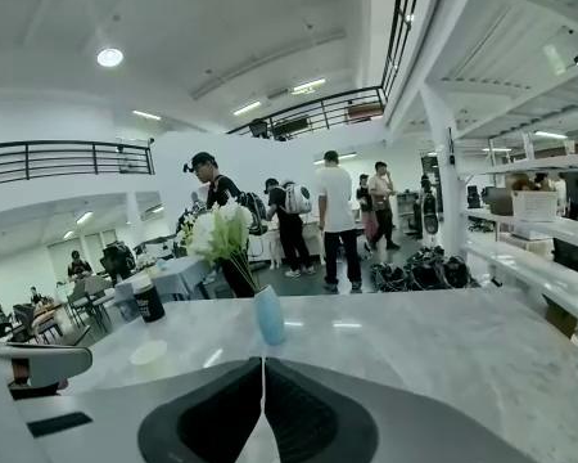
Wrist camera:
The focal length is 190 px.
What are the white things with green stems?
They are a bunch of white flowers.
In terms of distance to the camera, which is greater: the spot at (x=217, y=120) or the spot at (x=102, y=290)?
spot at (x=217, y=120)
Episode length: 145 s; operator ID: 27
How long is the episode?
145 s
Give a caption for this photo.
A gripper faces a marble-look table with flowers in a vase while people stand in a busy workspace behind.
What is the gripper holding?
The gripper isn't holding anything.
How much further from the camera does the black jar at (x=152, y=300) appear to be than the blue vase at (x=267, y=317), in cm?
18
